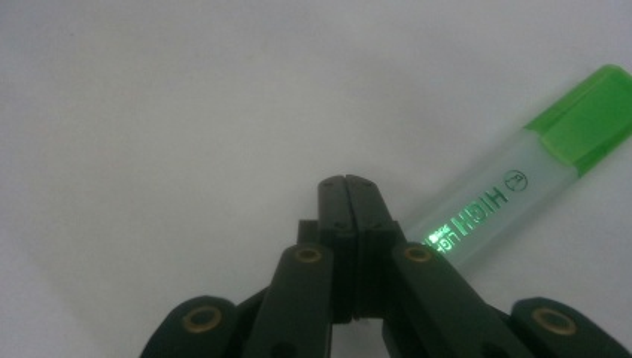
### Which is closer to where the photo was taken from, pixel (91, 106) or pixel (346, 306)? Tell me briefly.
Pixel (346, 306), it seems.

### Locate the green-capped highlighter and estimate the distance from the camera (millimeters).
(514, 185), 100 millimetres

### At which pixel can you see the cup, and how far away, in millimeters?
I can't find the cup in this picture.

